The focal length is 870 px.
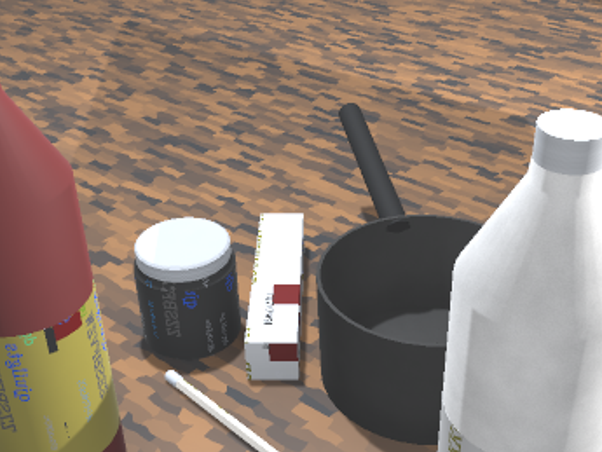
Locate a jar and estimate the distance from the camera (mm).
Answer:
(187,288), 673 mm

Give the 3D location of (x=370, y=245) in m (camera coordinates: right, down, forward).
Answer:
(0.058, 0.016, 0.720)

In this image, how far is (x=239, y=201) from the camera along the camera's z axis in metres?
0.936

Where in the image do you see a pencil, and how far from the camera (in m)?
(229,421), 0.643 m

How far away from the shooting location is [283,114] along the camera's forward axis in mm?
1122

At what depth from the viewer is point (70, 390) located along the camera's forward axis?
0.537 m

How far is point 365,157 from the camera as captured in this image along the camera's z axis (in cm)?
78.0

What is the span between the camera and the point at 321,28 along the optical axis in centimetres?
139.3

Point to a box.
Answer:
(276, 301)

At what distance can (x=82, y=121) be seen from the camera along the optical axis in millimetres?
1119

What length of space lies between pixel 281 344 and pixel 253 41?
2.556ft

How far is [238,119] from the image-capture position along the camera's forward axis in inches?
43.78

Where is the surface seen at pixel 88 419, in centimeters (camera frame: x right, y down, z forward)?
(-13.7, 12.4, 55.7)

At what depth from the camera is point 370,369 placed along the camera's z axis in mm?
608

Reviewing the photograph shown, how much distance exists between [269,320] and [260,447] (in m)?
0.112
